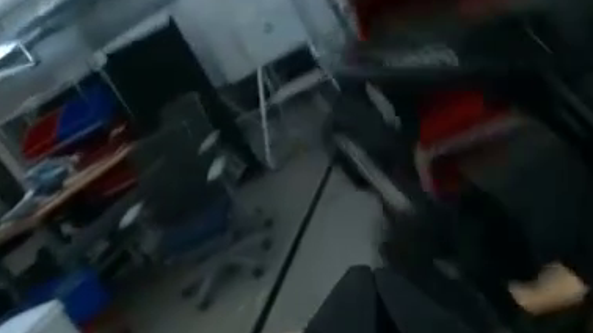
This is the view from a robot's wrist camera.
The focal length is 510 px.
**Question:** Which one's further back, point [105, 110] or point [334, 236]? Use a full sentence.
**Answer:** Of the two, point [105, 110] and point [334, 236], the farther is point [105, 110].

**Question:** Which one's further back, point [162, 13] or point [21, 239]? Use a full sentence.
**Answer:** Of the two, point [162, 13] and point [21, 239], the farther is point [162, 13].

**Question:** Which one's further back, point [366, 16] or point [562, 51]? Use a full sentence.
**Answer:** Of the two, point [366, 16] and point [562, 51], the farther is point [366, 16].

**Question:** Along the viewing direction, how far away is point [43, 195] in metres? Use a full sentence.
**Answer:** The distance between the lens and point [43, 195] is 3.66 meters.

